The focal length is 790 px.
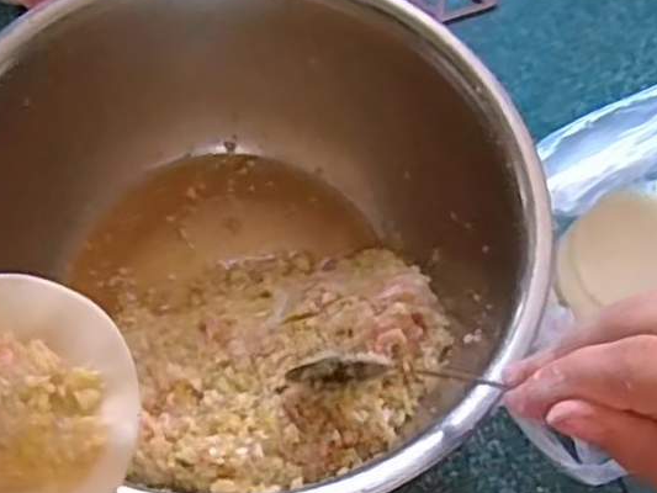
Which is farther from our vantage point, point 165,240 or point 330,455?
point 165,240

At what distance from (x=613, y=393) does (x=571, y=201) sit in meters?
0.214

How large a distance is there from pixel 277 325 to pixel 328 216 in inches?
3.45

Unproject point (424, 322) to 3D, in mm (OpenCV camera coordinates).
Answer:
(43, 35, 365)

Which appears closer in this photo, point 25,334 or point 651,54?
point 25,334

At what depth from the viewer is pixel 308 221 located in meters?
0.438

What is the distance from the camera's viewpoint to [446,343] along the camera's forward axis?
0.364 metres

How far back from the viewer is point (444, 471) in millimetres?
386

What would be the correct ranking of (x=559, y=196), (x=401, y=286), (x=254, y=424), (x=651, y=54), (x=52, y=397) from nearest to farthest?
1. (x=52, y=397)
2. (x=254, y=424)
3. (x=401, y=286)
4. (x=559, y=196)
5. (x=651, y=54)

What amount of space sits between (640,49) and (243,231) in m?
0.275

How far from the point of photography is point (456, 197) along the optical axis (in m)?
0.386

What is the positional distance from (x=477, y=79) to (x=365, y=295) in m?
0.108

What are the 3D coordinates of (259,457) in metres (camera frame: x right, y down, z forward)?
(-0.029, 0.088, 0.323)

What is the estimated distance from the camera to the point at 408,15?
366mm

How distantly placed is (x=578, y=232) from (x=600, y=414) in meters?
0.216

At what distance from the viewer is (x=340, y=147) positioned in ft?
1.406

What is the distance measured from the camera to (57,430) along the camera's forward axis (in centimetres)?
21.6

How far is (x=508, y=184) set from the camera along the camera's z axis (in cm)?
34.2

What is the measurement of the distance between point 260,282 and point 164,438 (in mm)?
114

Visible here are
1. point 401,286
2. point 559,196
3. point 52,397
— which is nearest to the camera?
point 52,397

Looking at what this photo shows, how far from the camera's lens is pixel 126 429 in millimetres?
228

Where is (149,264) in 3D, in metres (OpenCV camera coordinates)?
(-0.096, 0.010, 0.417)
